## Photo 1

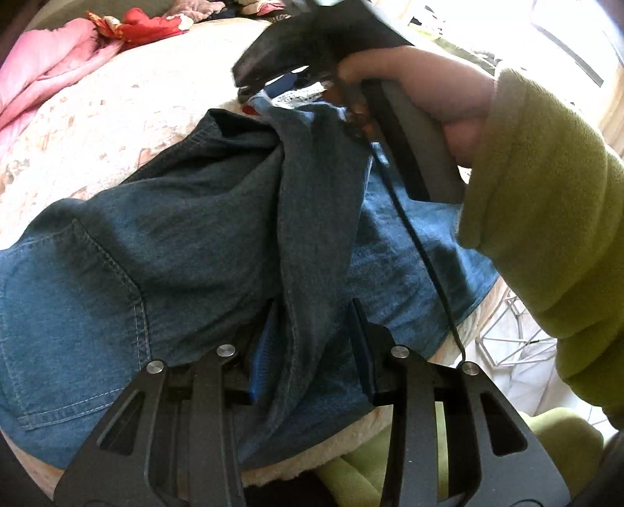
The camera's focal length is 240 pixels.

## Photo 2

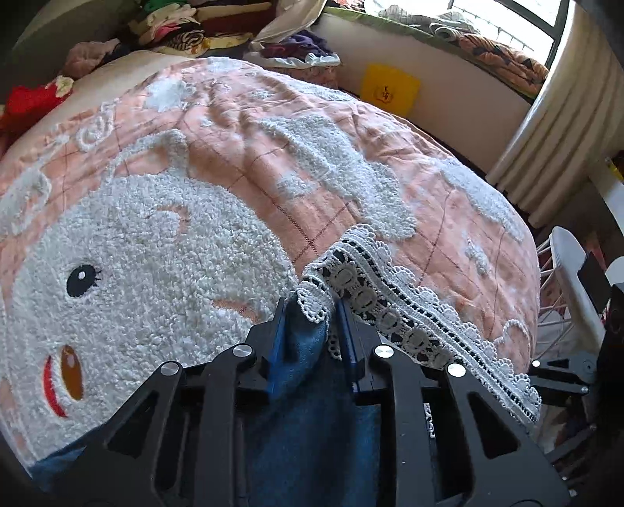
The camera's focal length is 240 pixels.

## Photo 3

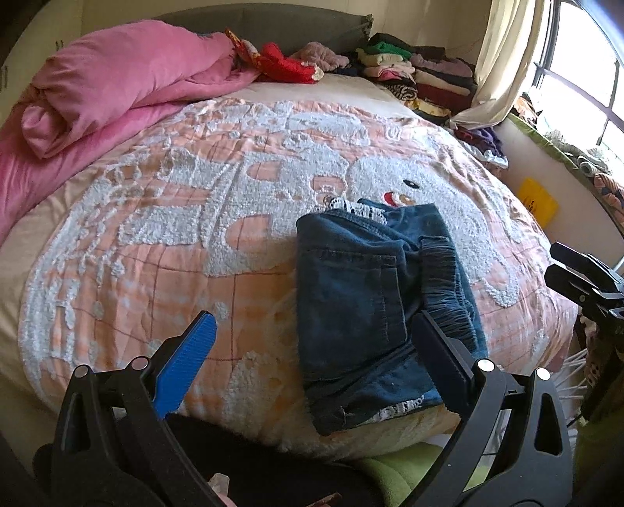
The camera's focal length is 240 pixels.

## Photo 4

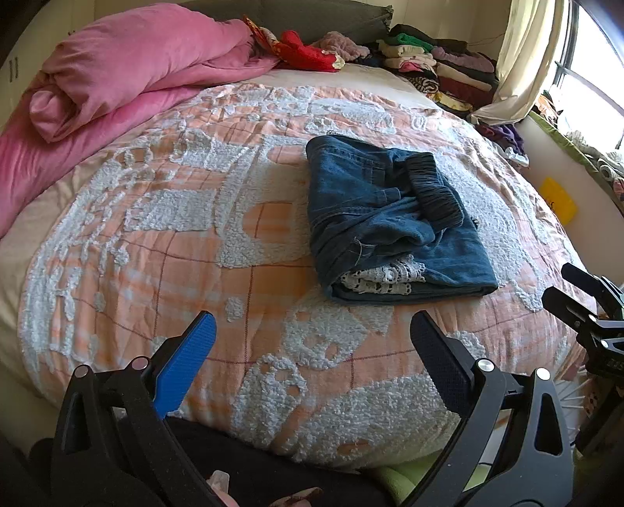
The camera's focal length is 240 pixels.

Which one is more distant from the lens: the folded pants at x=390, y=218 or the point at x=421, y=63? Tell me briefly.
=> Farther: the point at x=421, y=63
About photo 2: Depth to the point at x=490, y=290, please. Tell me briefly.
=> Somewhere near 15.5 cm.
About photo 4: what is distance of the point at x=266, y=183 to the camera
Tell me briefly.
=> Somewhere near 26.0 cm.
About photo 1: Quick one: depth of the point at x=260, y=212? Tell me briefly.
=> Roughly 11.3 cm.
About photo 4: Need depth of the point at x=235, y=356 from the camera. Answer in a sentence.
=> It's about 15.6 cm away.
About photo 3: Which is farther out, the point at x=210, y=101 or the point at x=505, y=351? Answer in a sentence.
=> The point at x=210, y=101 is deeper.
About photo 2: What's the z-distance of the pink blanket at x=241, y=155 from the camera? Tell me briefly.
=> About 18.0 cm from the camera.
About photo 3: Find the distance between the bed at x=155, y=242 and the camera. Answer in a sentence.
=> I'd say 22.0 cm.
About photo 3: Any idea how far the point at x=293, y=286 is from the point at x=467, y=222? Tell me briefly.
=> Estimated: 29.3 cm.
